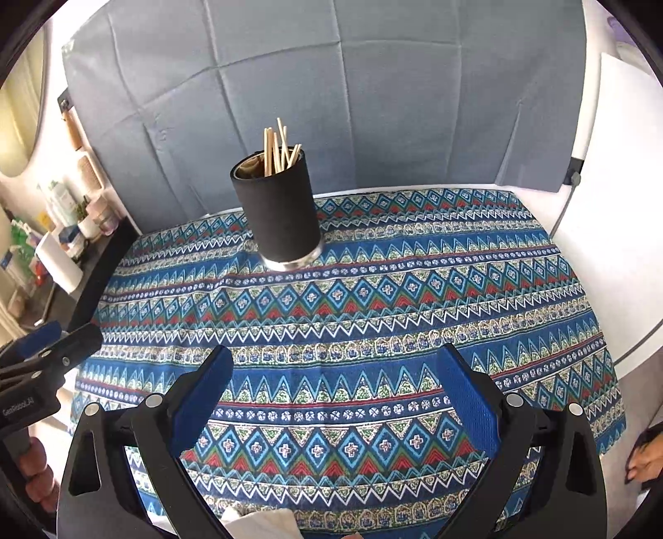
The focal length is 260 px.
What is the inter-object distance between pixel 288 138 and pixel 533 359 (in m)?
0.538

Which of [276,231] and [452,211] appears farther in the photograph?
[452,211]

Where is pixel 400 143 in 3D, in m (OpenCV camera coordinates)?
(0.135, -0.256, 0.432)

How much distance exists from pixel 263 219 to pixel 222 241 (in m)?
0.185

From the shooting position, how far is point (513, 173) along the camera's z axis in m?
0.462

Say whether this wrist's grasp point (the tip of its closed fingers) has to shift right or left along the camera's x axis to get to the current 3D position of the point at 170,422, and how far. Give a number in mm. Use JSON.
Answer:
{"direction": "left", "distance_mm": 53}

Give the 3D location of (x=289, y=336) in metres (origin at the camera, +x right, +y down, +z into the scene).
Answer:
(-0.055, 0.081, 0.332)

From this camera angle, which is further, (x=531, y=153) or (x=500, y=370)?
(x=531, y=153)

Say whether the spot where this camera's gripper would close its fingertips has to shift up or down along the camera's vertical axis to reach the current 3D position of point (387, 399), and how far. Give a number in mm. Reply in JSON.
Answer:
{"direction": "down", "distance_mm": 105}

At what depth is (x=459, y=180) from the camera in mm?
495

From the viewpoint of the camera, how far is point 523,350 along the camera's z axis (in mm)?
267

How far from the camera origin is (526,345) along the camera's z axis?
0.270m

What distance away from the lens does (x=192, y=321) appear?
364 millimetres

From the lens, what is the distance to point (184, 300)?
39.4 centimetres

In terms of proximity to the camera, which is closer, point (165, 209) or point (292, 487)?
point (292, 487)

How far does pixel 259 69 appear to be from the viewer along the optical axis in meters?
0.308

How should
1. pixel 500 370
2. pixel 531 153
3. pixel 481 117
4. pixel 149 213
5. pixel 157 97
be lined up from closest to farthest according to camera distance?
pixel 500 370
pixel 157 97
pixel 481 117
pixel 531 153
pixel 149 213

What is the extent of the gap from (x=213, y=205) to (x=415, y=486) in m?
0.624

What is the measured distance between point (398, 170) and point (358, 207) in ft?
0.386

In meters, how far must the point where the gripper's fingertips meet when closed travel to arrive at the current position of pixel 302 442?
0.191

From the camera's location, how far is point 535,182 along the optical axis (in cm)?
46.8

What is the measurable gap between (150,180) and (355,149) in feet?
1.522

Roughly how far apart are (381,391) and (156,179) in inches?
23.71

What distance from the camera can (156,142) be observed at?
382 mm

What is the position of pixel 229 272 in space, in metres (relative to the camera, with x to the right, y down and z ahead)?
(-0.173, -0.006, 0.412)

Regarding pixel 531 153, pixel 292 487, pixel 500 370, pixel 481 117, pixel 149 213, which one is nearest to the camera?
pixel 292 487

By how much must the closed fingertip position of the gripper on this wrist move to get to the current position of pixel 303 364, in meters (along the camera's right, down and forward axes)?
(-0.035, 0.073, 0.177)
